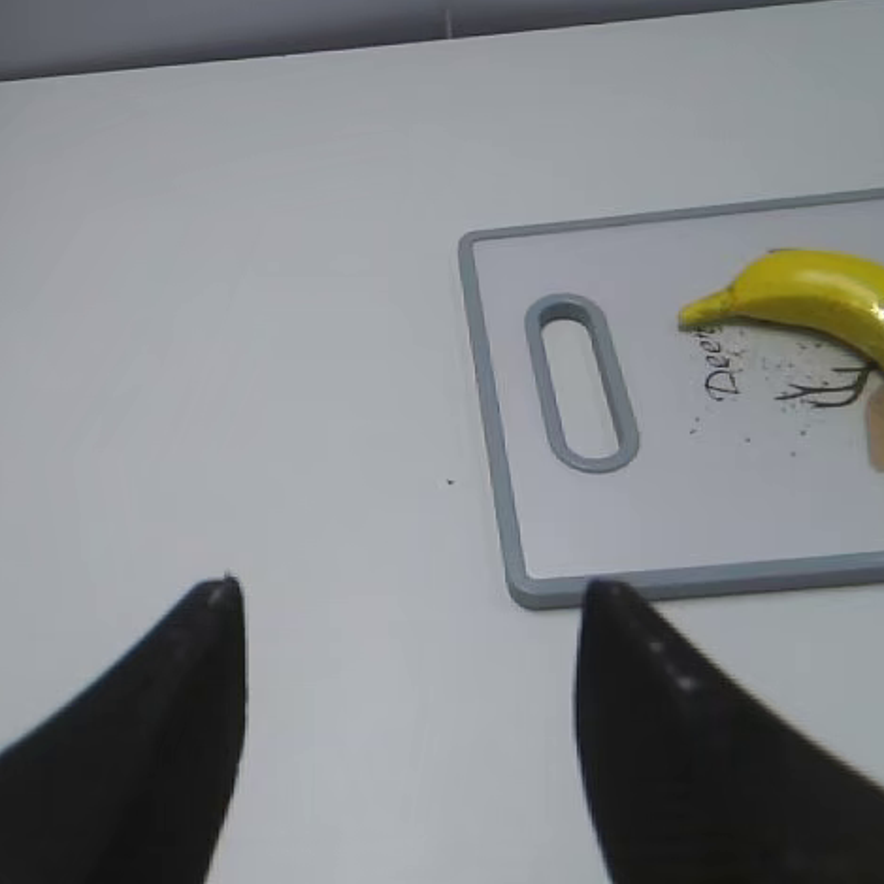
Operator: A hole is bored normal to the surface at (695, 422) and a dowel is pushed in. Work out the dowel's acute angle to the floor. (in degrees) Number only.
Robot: 90
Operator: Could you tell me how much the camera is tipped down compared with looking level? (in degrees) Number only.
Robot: 52
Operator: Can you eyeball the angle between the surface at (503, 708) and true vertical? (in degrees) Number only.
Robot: 90
